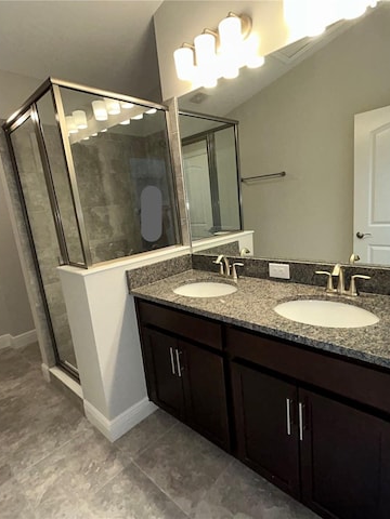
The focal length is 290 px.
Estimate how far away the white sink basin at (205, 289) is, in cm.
175.5
